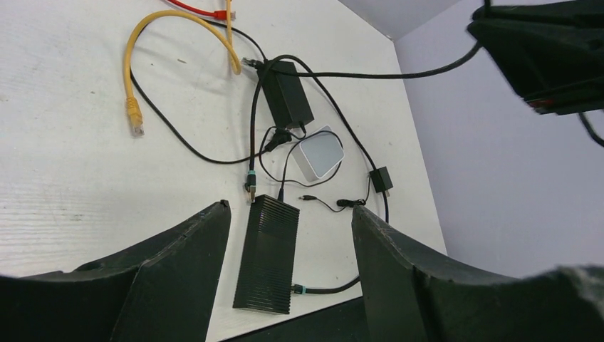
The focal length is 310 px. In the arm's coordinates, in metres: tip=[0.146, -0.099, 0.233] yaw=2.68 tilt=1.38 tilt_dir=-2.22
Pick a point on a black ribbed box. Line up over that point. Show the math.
Black ribbed box: at (263, 293)
Spot straight below the gripper: (133, 259)
Gap right in the image ≈ 0.141 m
Gap up in the image ≈ -0.027 m
Image right, in the arm's axes = (cos(yaw), sin(yaw)) = (cos(2.68), sin(2.68)) = (-0.895, 0.445)
Image up, in the arm's axes = (-sin(yaw), cos(yaw)) = (-0.445, -0.895)
Move = gap right × image right + gap up × image up = 0.141 × (-0.895, 0.445) + (-0.027) × (-0.445, -0.895) = (-0.114, 0.087) m
New position = tip + move = (0.146, -0.099) + (-0.114, 0.087) = (0.032, -0.012) m
Distance to move = √((-0.114)² + 0.087²) = 0.143 m
Already lined up (within 0.02 m)? 0.143 ≥ 0.02, so no
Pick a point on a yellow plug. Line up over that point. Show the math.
Yellow plug: at (134, 115)
Spot straight below the gripper: (133, 259)
Gap right in the image ≈ -0.034 m
Gap up in the image ≈ 0.145 m
Image right, in the arm's axes = (cos(yaw), sin(yaw)) = (cos(2.68), sin(2.68)) = (-0.895, 0.445)
Image up, in the arm's axes = (-sin(yaw), cos(yaw)) = (-0.445, -0.895)
Move = gap right × image right + gap up × image up = -0.034 × (-0.895, 0.445) + 0.145 × (-0.445, -0.895) = (-0.034, -0.145) m
New position = tip + move = (0.146, -0.099) + (-0.034, -0.145) = (0.112, -0.244) m
Distance to move = √((-0.034)² + (-0.145)²) = 0.149 m
Already lined up (within 0.02 m)? 0.149 ≥ 0.02, so no
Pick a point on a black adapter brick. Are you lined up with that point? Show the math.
Black adapter brick: at (282, 85)
Spot straight below the gripper: (133, 259)
Gap right in the image ≈ 0.146 m
Gap up in the image ≈ 0.273 m
Image right, in the arm's axes = (cos(yaw), sin(yaw)) = (cos(2.68), sin(2.68)) = (-0.895, 0.445)
Image up, in the arm's axes = (-sin(yaw), cos(yaw)) = (-0.445, -0.895)
Move = gap right × image right + gap up × image up = 0.146 × (-0.895, 0.445) + 0.273 × (-0.445, -0.895) = (-0.252, -0.179) m
New position = tip + move = (0.146, -0.099) + (-0.252, -0.179) = (-0.106, -0.278) m
Distance to move = √((-0.252)² + (-0.179)²) = 0.309 m
Lined up (within 0.02 m)? 0.309 ≥ 0.02, so no
